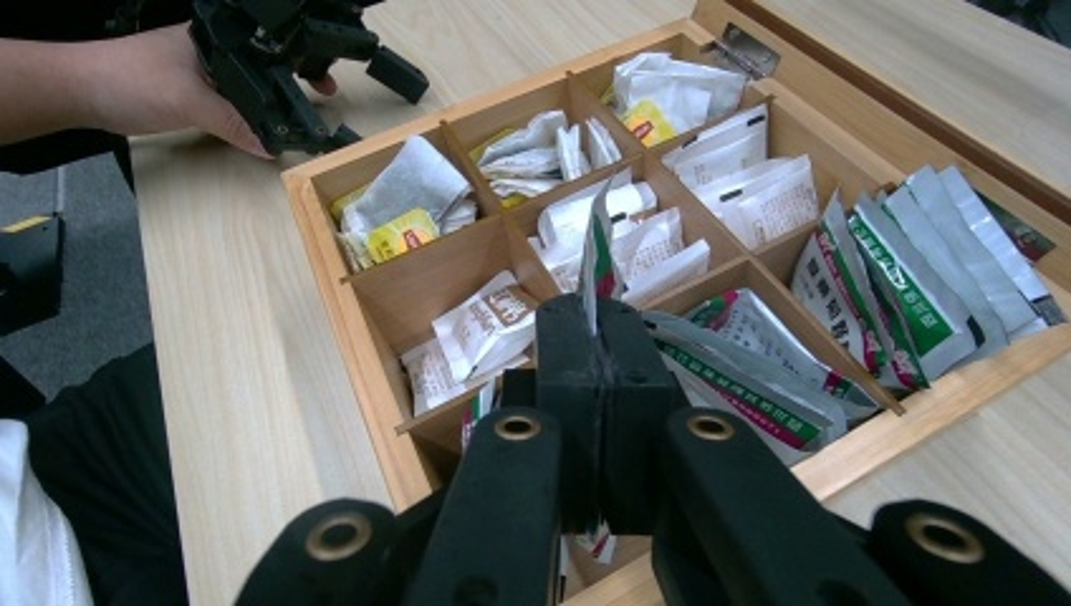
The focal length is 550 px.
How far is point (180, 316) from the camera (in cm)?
30.6
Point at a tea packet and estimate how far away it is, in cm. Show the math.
Pixel: (486, 332)
Edge pixels: (448, 357), (532, 297)
Apparent span = sqrt((532 - 448)^2 + (357 - 297)^2) = 103 px
Actual span ≈ 4.3 cm
Depth = focal length * actual span / apparent span = 550 * 4.3 / 103 = 23.0 cm
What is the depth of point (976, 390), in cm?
16.8
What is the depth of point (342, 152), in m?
0.26
